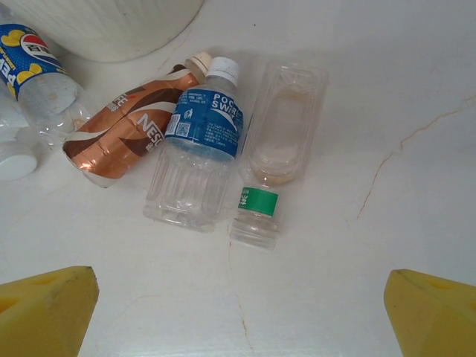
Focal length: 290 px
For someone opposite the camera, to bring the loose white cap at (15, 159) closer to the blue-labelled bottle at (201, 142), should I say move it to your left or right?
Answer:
Left
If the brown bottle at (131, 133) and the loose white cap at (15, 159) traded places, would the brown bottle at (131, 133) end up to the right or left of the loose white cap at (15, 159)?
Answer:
Left
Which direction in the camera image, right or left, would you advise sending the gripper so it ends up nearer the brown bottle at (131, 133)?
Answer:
Left
